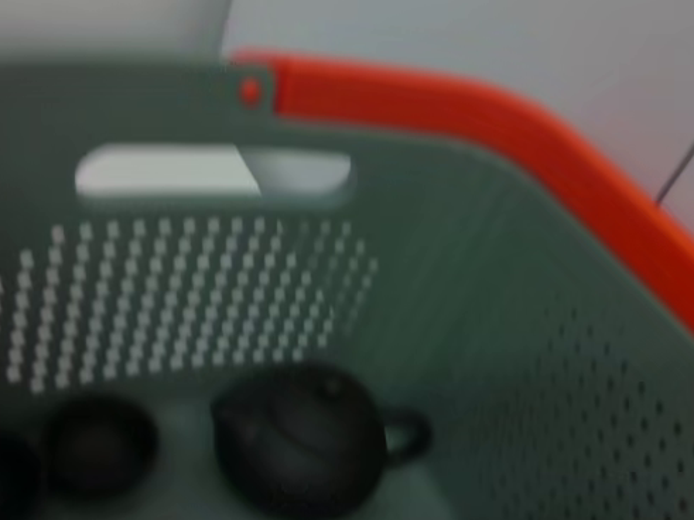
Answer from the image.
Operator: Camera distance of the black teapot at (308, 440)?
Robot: 0.363 meters.
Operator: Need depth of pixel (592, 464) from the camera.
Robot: 0.342 meters.
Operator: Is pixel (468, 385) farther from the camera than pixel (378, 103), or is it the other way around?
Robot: Pixel (468, 385).
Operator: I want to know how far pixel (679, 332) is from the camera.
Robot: 0.303 meters.
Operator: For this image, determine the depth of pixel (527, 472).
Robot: 0.374 meters.
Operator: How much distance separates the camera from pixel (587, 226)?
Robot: 0.335 meters.
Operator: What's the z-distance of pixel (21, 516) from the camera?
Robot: 0.336 meters.
